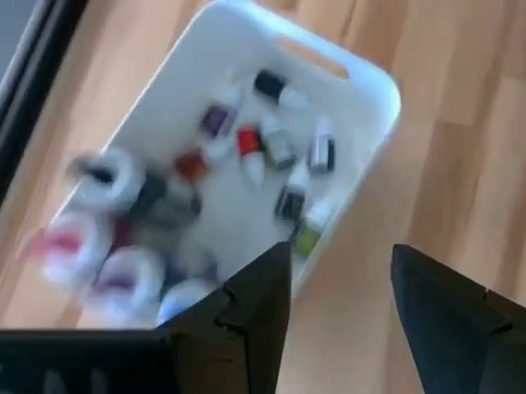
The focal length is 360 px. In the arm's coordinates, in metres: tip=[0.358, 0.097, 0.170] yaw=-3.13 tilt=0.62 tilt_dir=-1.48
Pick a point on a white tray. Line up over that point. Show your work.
White tray: pixel (227, 47)
Where the gripper would land: (343, 284)
Offset right in the picture ≈ -0.077 m
Offset up in the picture ≈ 0.156 m
Picture right, in the arm's axes = (cos(yaw), sin(yaw)) = (cos(-3.13), sin(-3.13)) = (-1.000, -0.012)
Picture up, in the arm's axes = (-sin(yaw), cos(yaw)) = (0.012, -1.000)
Move = offset right × picture right + offset up × picture up = -0.077 × (-1.000, -0.012) + 0.156 × (0.012, -1.000) = (0.079, -0.155) m
Target = tip + move = (0.358, 0.097) + (0.079, -0.155) = (0.437, -0.058) m
Length of the move = √(0.079² + (-0.155)²) = 0.174 m
Lined up already (within 0.02 m)? 0.174 ≥ 0.02, so no
